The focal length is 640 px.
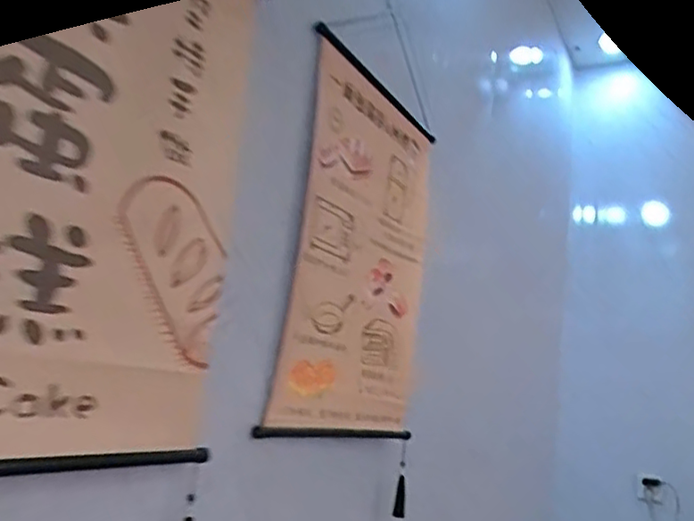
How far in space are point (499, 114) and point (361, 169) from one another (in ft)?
3.171

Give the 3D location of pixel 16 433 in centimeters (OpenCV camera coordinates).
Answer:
(-27.3, 14.2, 52.5)

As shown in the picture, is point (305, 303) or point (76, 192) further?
point (305, 303)

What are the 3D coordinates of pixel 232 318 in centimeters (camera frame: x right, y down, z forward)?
(-13.5, 6.9, 74.8)

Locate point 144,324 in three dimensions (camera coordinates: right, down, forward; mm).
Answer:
(-206, 65, 649)

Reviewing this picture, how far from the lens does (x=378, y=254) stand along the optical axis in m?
1.106

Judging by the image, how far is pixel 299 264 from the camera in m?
0.897

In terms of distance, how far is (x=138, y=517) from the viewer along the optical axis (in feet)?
2.079

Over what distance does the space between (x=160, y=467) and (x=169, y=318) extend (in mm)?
155

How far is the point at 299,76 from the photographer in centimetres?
91.8

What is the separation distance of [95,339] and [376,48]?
2.476 feet

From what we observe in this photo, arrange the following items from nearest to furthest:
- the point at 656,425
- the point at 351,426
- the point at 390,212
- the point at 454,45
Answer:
the point at 351,426, the point at 390,212, the point at 454,45, the point at 656,425

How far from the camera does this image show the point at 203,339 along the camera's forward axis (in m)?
0.717

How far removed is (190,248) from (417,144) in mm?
655

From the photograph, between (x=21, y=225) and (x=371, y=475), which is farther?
(x=371, y=475)

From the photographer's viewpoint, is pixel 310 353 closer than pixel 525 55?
Yes

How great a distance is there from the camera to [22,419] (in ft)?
1.750

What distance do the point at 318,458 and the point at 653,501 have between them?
1.720 meters

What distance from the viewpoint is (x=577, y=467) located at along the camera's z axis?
7.562ft

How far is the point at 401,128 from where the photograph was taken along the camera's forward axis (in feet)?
3.890

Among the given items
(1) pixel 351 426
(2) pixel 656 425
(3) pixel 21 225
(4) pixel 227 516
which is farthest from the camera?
(2) pixel 656 425

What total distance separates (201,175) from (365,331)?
0.427 meters

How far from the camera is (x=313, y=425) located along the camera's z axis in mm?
929
